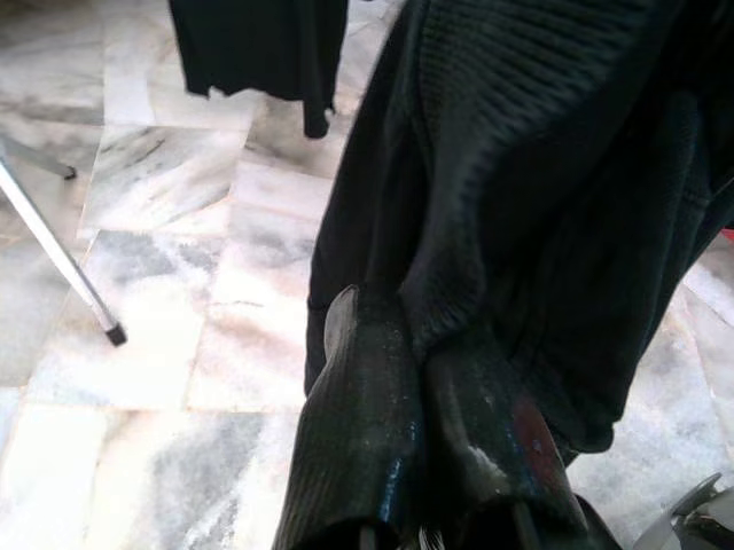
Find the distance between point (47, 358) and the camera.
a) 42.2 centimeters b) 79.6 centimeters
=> b
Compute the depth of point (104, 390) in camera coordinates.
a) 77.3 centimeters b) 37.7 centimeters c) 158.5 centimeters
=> a
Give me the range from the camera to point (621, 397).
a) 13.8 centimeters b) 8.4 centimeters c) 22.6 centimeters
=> a
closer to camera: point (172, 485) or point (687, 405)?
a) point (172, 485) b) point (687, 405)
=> a
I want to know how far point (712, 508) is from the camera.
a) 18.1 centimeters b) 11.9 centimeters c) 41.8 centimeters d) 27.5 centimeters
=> c
